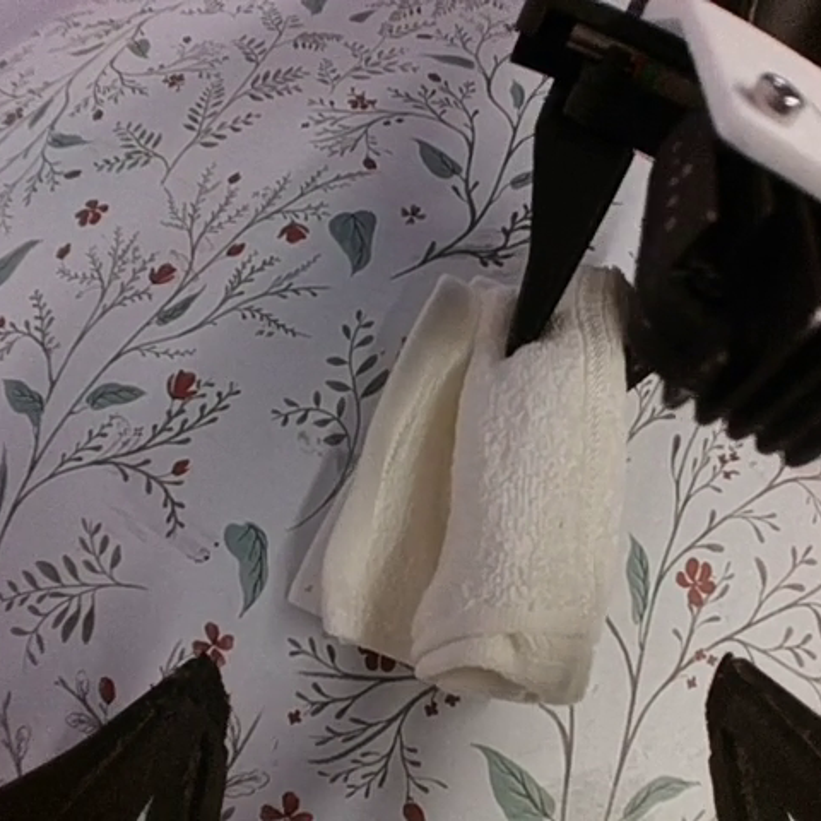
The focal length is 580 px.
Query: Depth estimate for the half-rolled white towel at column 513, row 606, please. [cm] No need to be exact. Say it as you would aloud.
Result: Twelve centimetres.
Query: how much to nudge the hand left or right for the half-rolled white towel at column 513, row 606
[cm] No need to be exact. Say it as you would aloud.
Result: Right by one centimetre.
